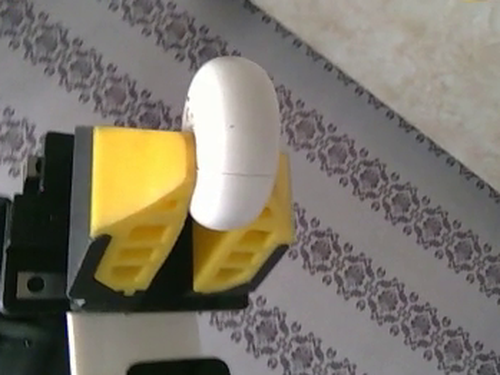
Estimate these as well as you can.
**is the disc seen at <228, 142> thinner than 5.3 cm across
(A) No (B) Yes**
(B)

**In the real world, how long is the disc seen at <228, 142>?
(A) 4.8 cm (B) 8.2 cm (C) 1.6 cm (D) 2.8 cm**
(A)

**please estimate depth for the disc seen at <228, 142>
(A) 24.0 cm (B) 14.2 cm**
(B)

